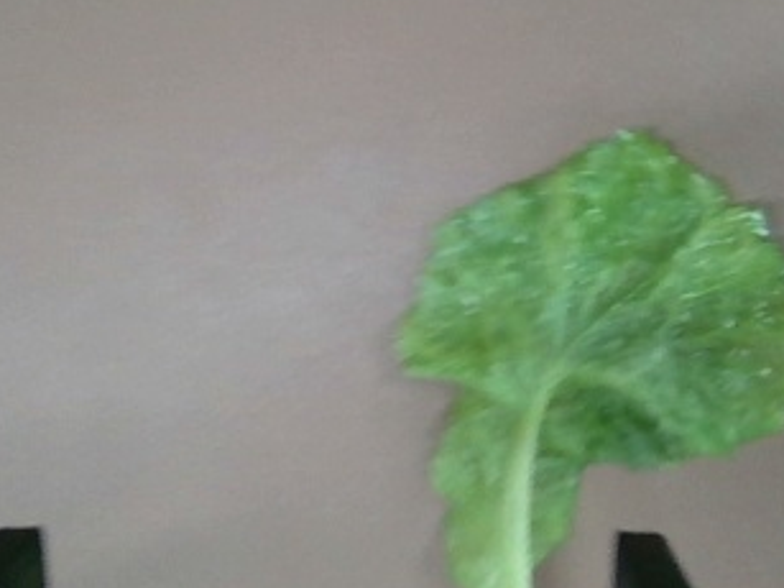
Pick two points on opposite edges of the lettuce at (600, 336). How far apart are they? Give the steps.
True span: about 13.9 cm
Opposite edges: (435, 486), (744, 206)
Span in pixels = sqrt((744 - 435)^2 + (486 - 206)^2) = 417 px
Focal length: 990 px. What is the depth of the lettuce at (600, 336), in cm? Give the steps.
Depth = focal length * true span / span in pixels = 990 * 13.9 / 417 = 33.0 cm
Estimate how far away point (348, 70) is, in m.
0.35
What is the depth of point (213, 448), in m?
0.36
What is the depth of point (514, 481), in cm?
32.5
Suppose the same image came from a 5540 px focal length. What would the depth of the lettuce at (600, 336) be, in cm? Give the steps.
Depth = focal length * true span / span in pixels = 5540 * 13.9 / 417 = 184.7 cm
